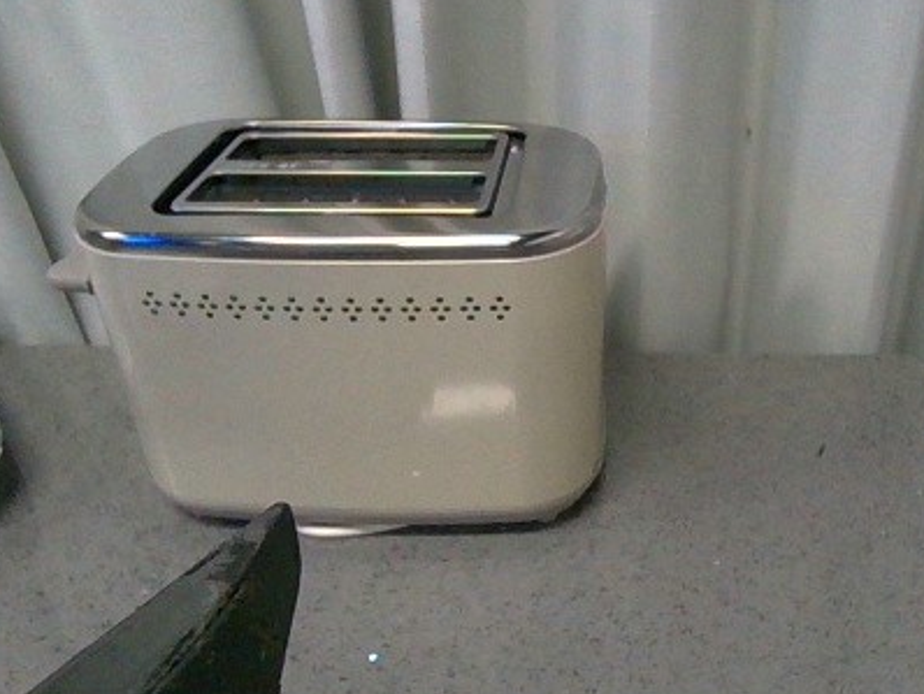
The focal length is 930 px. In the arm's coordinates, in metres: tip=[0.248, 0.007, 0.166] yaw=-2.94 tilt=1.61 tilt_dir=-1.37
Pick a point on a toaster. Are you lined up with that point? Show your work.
Toaster: pixel (363, 337)
Where the gripper would land if it went straight down: below the image
Offset right in the image: about -0.114 m
Offset up in the image: about 0.295 m
Image right, in the arm's axes = (cos(yaw), sin(yaw)) = (cos(-2.94), sin(-2.94)) = (-0.980, -0.200)
Image up, in the arm's axes = (-sin(yaw), cos(yaw)) = (0.200, -0.980)
Move = offset right * image right + offset up * image up = -0.114 * (-0.980, -0.200) + 0.295 * (0.200, -0.980) = (0.171, -0.266) m
New position = tip + move = (0.248, 0.007) + (0.171, -0.266) = (0.419, -0.259) m
Length of the move = sqrt(0.171^2 + (-0.266)^2) = 0.316 m
Lined up (within 0.02 m)? 0.316 >= 0.02, so no
